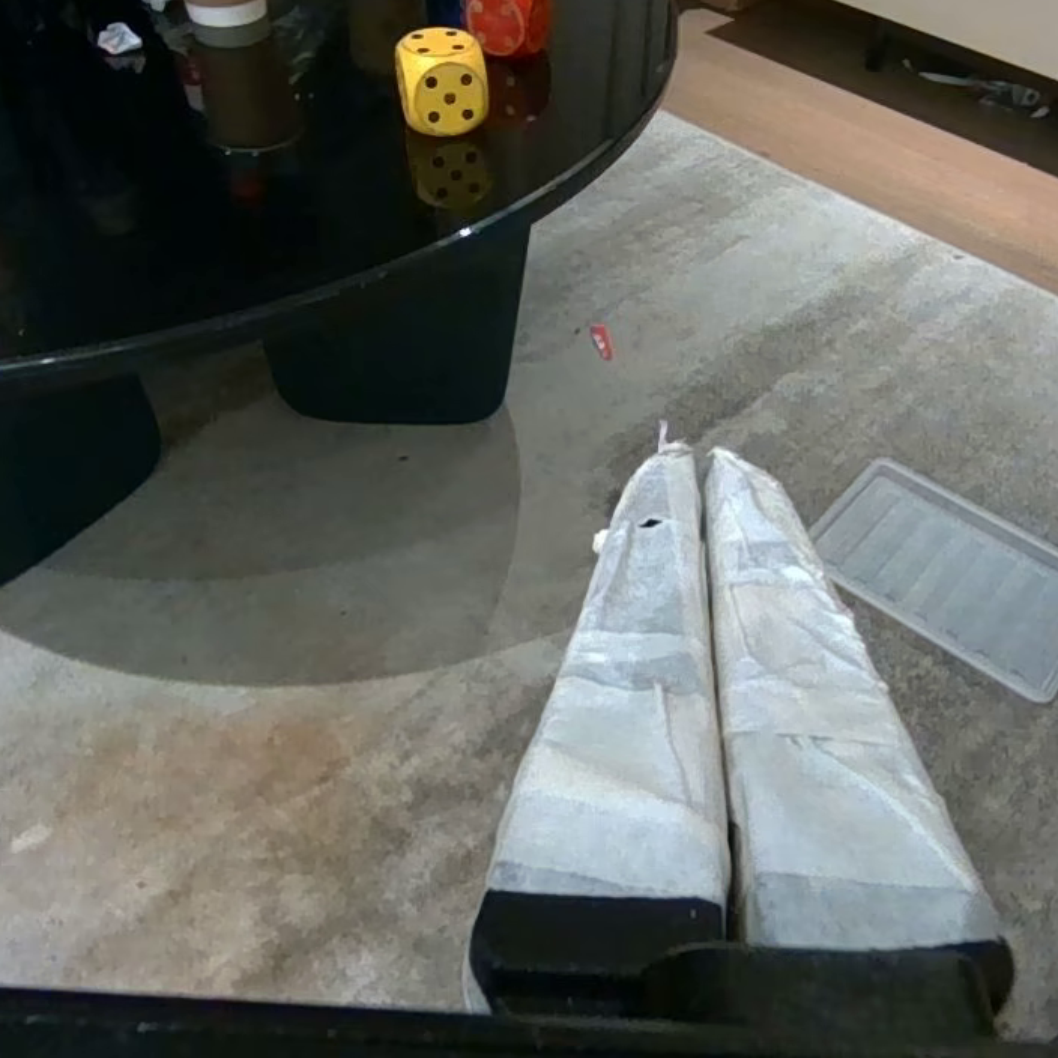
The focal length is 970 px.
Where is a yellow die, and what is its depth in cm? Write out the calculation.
Pixel: (441, 56)
Edge pixels: (399, 84), (486, 79)
Apparent span = √((486 − 399)² + (84 − 79)²) = 87 px
Actual span ≈ 5.4 cm
Depth = focal length × actual span / apparent span = 970 × 5.4 / 87 = 60.2 cm
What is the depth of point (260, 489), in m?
1.01
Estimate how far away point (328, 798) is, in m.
0.79
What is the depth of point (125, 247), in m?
0.53
